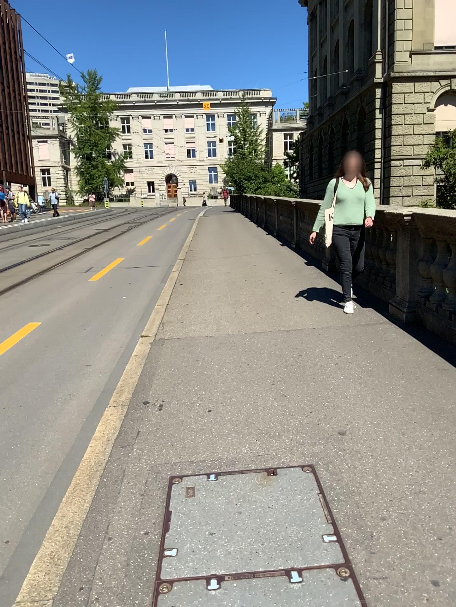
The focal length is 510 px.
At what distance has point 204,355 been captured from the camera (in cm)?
439

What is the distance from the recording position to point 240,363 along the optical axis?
416 cm

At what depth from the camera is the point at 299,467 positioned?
2533 millimetres

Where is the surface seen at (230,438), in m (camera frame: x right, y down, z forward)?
(0.01, 0.78, 2.88)

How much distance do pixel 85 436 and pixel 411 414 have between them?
198 cm

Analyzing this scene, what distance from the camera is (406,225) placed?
4773mm

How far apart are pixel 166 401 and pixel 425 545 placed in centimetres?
196

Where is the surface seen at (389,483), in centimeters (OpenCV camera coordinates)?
(75, 85, 236)

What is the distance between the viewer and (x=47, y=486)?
2656 millimetres

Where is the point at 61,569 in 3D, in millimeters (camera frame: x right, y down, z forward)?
(-648, 1038, 1960)

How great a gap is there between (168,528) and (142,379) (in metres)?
1.86

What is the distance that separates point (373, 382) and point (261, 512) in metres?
1.67

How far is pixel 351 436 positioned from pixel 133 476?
120 cm

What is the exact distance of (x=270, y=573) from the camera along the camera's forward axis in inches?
72.6

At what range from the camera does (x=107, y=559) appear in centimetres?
200

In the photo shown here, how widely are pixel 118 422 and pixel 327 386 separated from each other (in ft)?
4.75

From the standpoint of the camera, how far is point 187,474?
2.54 metres

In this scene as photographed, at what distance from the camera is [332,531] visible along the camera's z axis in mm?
2053
